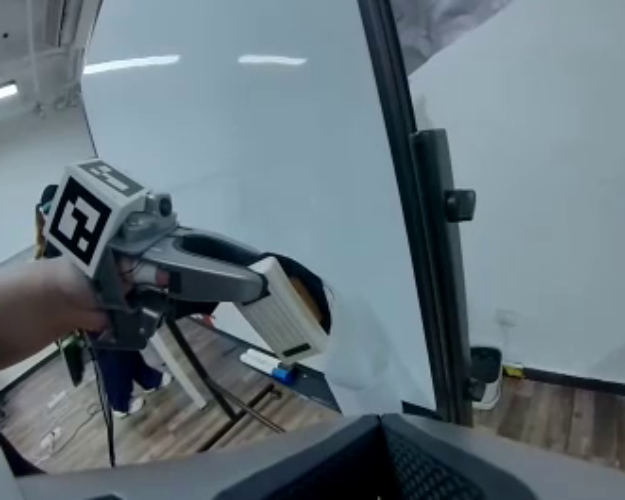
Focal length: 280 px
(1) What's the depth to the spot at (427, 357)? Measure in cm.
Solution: roughly 27.4 cm
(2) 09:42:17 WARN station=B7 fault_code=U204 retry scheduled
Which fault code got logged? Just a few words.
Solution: Fault code U204
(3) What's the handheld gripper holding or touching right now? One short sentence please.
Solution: It's holding a white, block-shaped object against the whiteboard.
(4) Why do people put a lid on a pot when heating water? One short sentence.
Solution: A lid traps heat so the water boils faster.
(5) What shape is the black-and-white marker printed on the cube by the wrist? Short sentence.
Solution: The printed marker is square.
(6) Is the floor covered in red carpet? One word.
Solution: No
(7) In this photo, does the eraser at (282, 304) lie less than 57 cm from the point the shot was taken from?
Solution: yes
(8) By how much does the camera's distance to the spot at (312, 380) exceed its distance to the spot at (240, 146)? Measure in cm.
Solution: roughly 10.7 cm
